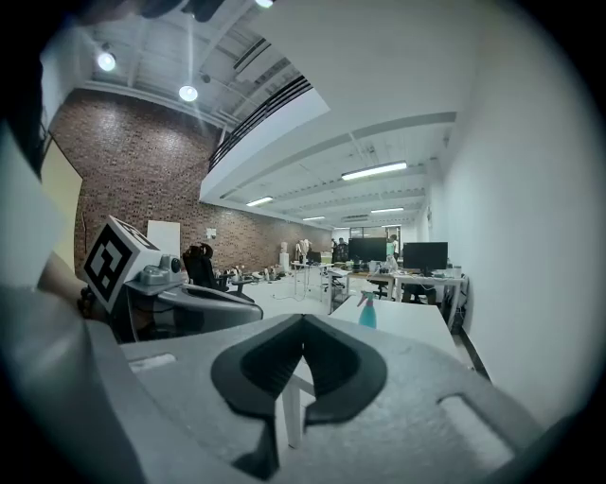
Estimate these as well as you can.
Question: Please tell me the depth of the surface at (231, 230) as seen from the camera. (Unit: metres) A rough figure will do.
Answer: 4.3 m

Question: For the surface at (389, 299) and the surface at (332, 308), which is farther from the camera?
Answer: the surface at (332, 308)

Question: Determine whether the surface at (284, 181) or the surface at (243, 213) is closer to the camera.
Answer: the surface at (284, 181)

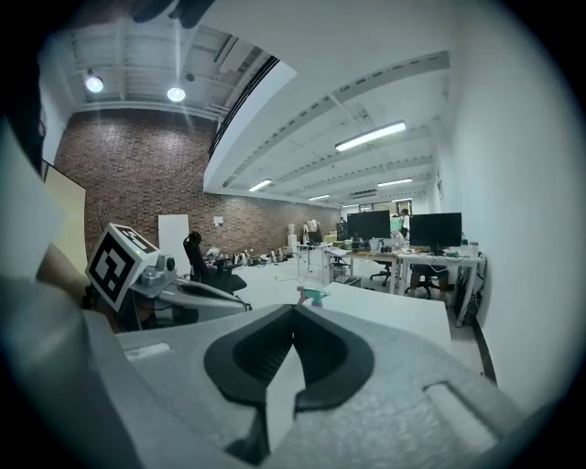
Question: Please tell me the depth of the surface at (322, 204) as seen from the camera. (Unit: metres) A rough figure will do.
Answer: 5.8 m

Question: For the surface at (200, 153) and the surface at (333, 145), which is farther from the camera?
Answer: the surface at (200, 153)

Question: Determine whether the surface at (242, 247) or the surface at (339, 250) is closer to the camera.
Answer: the surface at (339, 250)

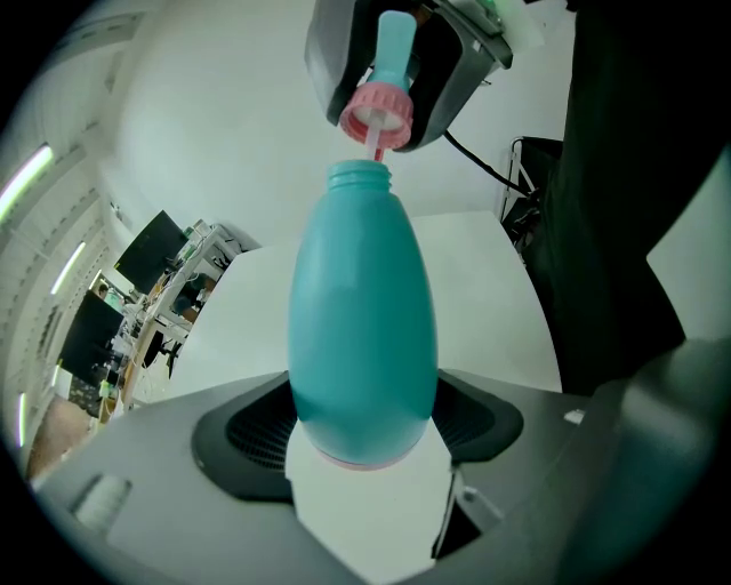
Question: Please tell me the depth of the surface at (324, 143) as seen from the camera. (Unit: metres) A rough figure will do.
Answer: 0.7 m

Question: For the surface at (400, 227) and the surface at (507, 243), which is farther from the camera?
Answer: the surface at (507, 243)

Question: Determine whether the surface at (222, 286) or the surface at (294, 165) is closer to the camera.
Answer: the surface at (222, 286)

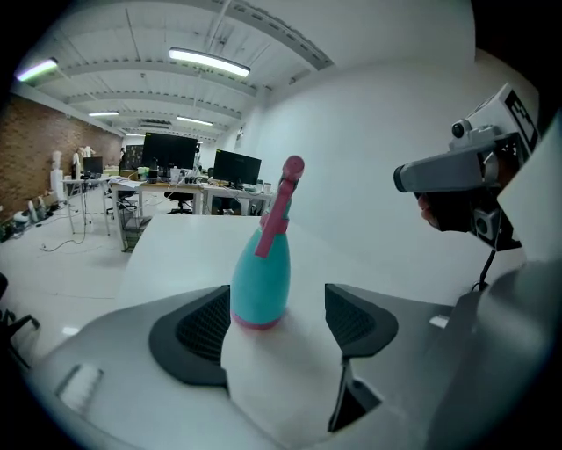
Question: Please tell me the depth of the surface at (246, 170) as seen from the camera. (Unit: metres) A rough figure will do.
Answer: 1.6 m

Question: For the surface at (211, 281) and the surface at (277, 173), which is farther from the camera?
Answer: the surface at (277, 173)

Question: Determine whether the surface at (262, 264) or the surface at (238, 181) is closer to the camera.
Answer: the surface at (262, 264)

